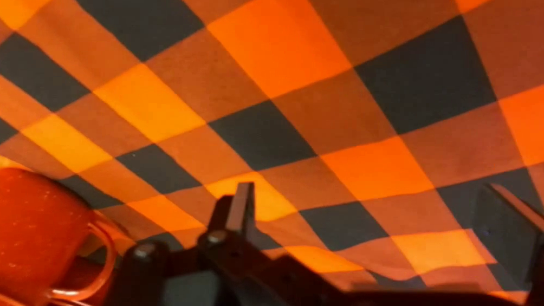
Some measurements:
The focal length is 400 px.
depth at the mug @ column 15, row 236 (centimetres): 26.6
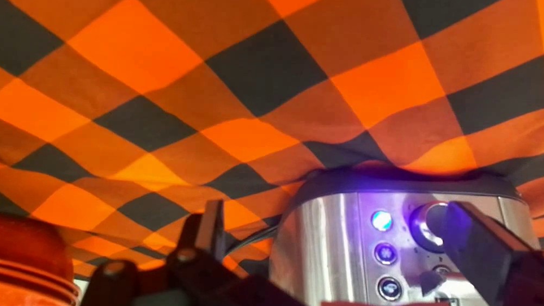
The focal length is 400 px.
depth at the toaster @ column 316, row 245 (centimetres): 22.6
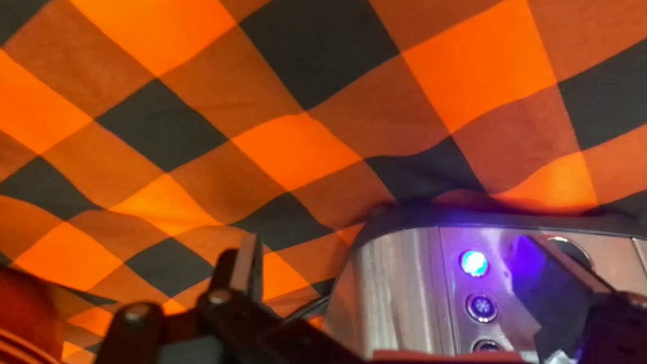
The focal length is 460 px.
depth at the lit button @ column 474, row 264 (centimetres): 18.8
